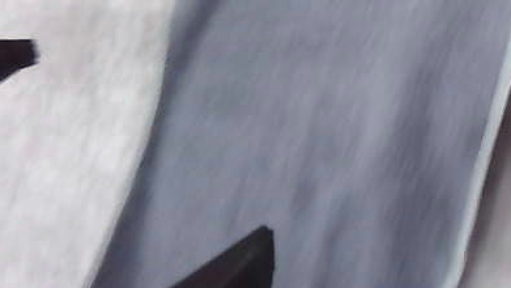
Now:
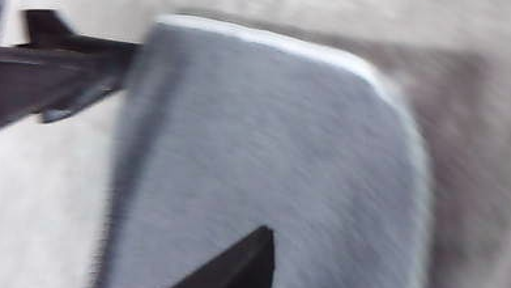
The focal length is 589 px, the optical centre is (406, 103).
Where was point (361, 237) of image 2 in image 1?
[457, 12]
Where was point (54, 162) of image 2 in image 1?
[67, 85]
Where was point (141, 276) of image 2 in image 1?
[203, 135]
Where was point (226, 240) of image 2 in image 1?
[309, 67]
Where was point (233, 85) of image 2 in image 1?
out of view
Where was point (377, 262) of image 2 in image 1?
[474, 23]
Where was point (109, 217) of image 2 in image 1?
[159, 97]
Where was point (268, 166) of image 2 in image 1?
out of view
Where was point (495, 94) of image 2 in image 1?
out of view
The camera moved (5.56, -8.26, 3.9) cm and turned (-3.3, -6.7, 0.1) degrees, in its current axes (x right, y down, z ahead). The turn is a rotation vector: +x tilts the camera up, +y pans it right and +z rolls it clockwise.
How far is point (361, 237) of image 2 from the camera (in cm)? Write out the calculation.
Match in image 1: (457, 12)
Lens distortion: small
Corrected for the turn = (457, 12) rotated by (3.3, 6.7, -0.1) degrees = (528, -25)
Shift in y = -25 - 237 = -262 px
Pixels from centre = -25 - 103 = -128 px
Depth = (focal length * move down - pixels from centre * move ahead) / shift = (589 * (-8.26) - (-128) * 3.9) / (-262) = (-4865.14 - (-499.2)) / (-262) = -4365.94 / (-262) = 16.7 cm
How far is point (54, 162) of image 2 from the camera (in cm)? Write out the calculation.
Match in image 1: (67, 85)
Lens distortion: small
Corrected for the turn = (67, 85) rotated by (3.3, 6.7, -0.1) degrees = (152, 53)
Shift in y = 53 - 162 = -109 px
Pixels from centre = 53 - 103 = -50 px
Depth = (focal length * move down - pixels from centre * move ahead) / shift = (589 * (-8.26) - (-50) * 3.9) / (-109) = (-4865.14 - (-195)) / (-109) = -4670.14 / (-109) = 42.8 cm
